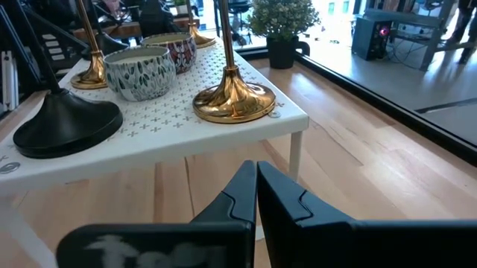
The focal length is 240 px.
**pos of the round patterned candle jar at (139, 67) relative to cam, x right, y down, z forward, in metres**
(-0.079, -0.055, 0.194)

